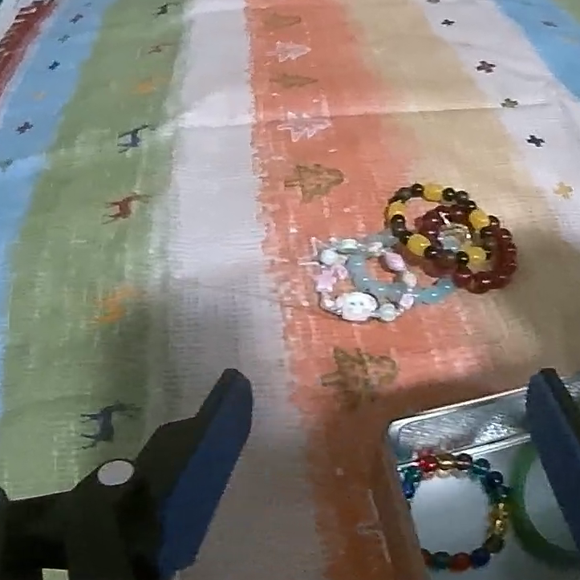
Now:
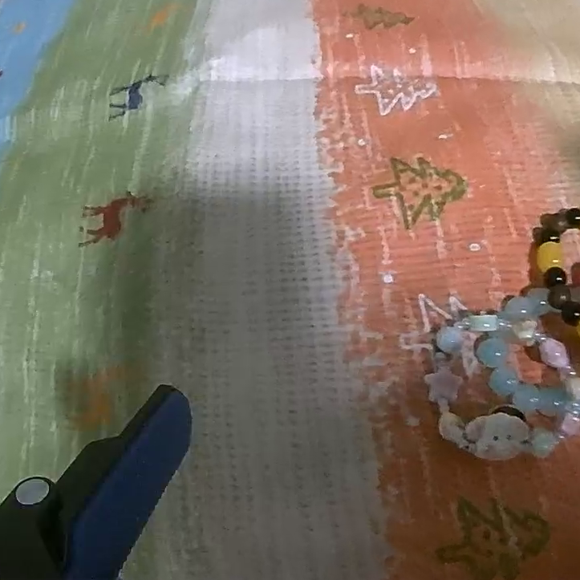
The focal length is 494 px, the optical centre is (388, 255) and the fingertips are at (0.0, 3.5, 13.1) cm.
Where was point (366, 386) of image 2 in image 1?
[277, 285]
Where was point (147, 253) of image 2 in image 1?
[148, 224]
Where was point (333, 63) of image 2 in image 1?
[263, 112]
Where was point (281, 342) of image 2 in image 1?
[227, 266]
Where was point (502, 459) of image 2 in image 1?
[361, 319]
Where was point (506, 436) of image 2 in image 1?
[360, 303]
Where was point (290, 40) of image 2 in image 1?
[235, 99]
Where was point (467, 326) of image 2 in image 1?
[338, 248]
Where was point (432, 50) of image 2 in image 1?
[329, 99]
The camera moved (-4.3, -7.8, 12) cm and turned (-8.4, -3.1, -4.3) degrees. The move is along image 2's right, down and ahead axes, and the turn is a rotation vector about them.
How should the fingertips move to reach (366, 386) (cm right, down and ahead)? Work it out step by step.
Match in image 1: (277, 285)
Lens distortion: small
Without the rotation = (277, 285) rotated by (8.4, 3.1, 4.3) degrees = (305, 205)
Shift in y = 205 - 386 = -181 px
Pixels from centre = 205 - 255 = -50 px
Depth = (focal length * move down - pixels from centre * move ahead) / shift = (494 * (-7.8) - (-50) * 12) / (-181) = (-3853.2 - (-600)) / (-181) = -3253.2 / (-181) = 18.0 cm
Right of the camera = (x - centre x) * depth / focal length = (366 - 388) * 18.0 / 494 = -0.8 cm
Down from the camera = (y - centre y) * depth / focal length = (386 - 255) * 18.0 / 494 = 4.8 cm
From the fingertips = (right, down, depth) - fingertips = (-0.8, 4.8, 18.0) - (0.0, 3.5, 13.1) = (-0.8, 1.3, 4.9) cm
Between the fingers? no
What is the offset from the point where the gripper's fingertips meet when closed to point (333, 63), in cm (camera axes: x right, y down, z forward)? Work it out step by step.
Match in image 1: (263, 112)
Lens distortion: large, but it has little effect on this depth
Without the rotation = (263, 112) rotated by (8.4, 3.1, 4.3) degrees = (299, 23)
Shift in y = 23 - 63 = -40 px
Pixels from centre = 23 - 255 = -232 px
Depth = (focal length * move down - pixels from centre * move ahead) / shift = (494 * (-7.8) - (-232) * 12) / (-40) = (-3853.2 - (-2784)) / (-40) = -1069.2 / (-40) = 26.7 cm
Right of the camera ≈ -3.2 cm
Down from the camera ≈ -11.0 cm
From the fingertips = (right, down, depth) - fingertips = (-3.2, -11.0, 26.7) - (0.0, 3.5, 13.1) = (-3.2, -14.5, 13.6) cm
Between the fingers? no
